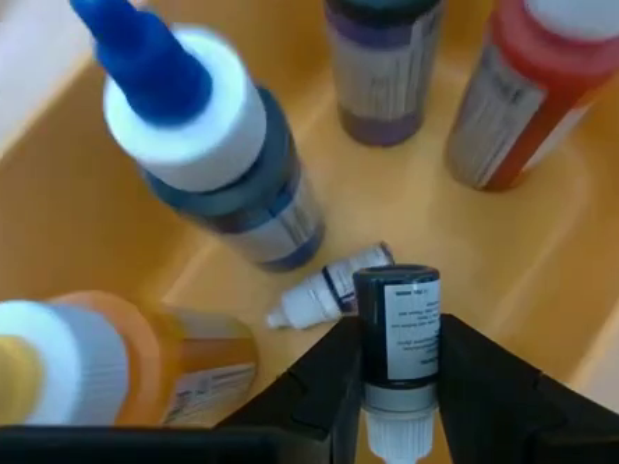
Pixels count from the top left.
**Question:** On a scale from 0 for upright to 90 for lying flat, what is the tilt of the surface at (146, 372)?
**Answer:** 29°.

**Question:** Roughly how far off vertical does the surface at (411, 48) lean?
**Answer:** 0°.

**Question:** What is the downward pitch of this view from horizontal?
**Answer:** 74°.

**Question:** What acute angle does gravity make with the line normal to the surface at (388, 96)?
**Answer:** 89°.

